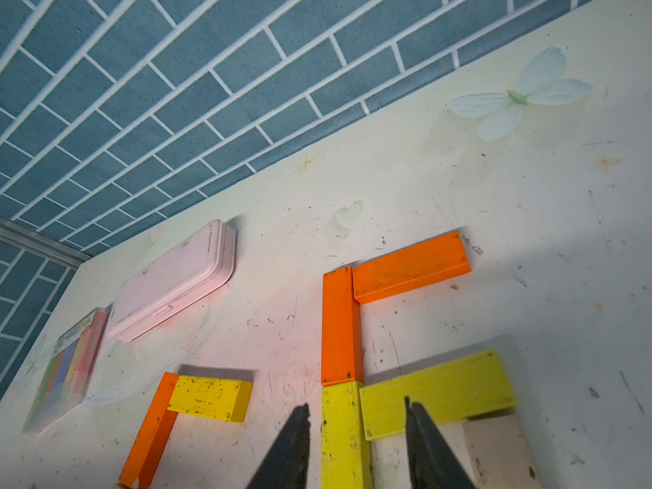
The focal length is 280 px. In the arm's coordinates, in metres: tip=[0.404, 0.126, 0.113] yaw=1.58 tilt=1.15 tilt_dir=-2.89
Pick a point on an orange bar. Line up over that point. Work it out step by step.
Orange bar: at (430, 262)
Going straight down, the gripper lands at: (431, 441)
Offset right in the picture ≈ 0.021 m
Offset up in the picture ≈ 0.105 m
Picture right, in the arm's axes = (cos(yaw), sin(yaw)) = (cos(1.58), sin(1.58)) = (-0.009, 1.000)
Picture up, in the arm's axes = (-sin(yaw), cos(yaw)) = (-1.000, -0.009)
Move = offset right × picture right + offset up × picture up = 0.021 × (-0.009, 1.000) + 0.105 × (-1.000, -0.009) = (-0.105, 0.020) m
Goal = tip + move = (0.404, 0.126) + (-0.105, 0.020) = (0.299, 0.146) m
Distance to move = √((-0.105)² + 0.020²) = 0.107 m
Lined up before the move (within 0.02 m)? 0.107 ≥ 0.02, so no
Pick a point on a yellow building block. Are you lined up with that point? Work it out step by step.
Yellow building block: at (460, 389)
Going straight down, the gripper lands at: (431, 441)
Offset right in the picture ≈ 0.024 m
Offset up in the picture ≈ 0.022 m
Picture right, in the arm's axes = (cos(yaw), sin(yaw)) = (cos(1.58), sin(1.58)) = (-0.009, 1.000)
Picture up, in the arm's axes = (-sin(yaw), cos(yaw)) = (-1.000, -0.009)
Move = offset right × picture right + offset up × picture up = 0.024 × (-0.009, 1.000) + 0.022 × (-1.000, -0.009) = (-0.022, 0.024) m
Goal = tip + move = (0.404, 0.126) + (-0.022, 0.024) = (0.382, 0.150) m
Distance to move = √((-0.022)² + 0.024²) = 0.033 m
Lined up (within 0.02 m)? 0.033 ≥ 0.02, so no
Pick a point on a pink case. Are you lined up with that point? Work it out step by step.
Pink case: at (194, 269)
Going straight down, the gripper lands at: (431, 441)
Offset right in the picture ≈ -0.247 m
Offset up in the picture ≈ 0.168 m
Picture right, in the arm's axes = (cos(yaw), sin(yaw)) = (cos(1.58), sin(1.58)) = (-0.009, 1.000)
Picture up, in the arm's axes = (-sin(yaw), cos(yaw)) = (-1.000, -0.009)
Move = offset right × picture right + offset up × picture up = -0.247 × (-0.009, 1.000) + 0.168 × (-1.000, -0.009) = (-0.166, -0.249) m
Goal = tip + move = (0.404, 0.126) + (-0.166, -0.249) = (0.238, -0.123) m
Distance to move = √((-0.166)² + (-0.249)²) = 0.299 m
Lined up (within 0.02 m)? 0.299 ≥ 0.02, so no
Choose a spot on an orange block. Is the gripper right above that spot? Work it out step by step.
Orange block: at (136, 478)
Going straight down, the gripper lands at: (431, 441)
Offset right in the picture ≈ -0.261 m
Offset up in the picture ≈ -0.021 m
Picture right, in the arm's axes = (cos(yaw), sin(yaw)) = (cos(1.58), sin(1.58)) = (-0.009, 1.000)
Picture up, in the arm's axes = (-sin(yaw), cos(yaw)) = (-1.000, -0.009)
Move = offset right × picture right + offset up × picture up = -0.261 × (-0.009, 1.000) + (-0.021) × (-1.000, -0.009) = (0.023, -0.261) m
Goal = tip + move = (0.404, 0.126) + (0.023, -0.261) = (0.427, -0.135) m
Distance to move = √(0.023² + (-0.261)²) = 0.262 m
Lined up (within 0.02 m)? 0.262 ≥ 0.02, so no
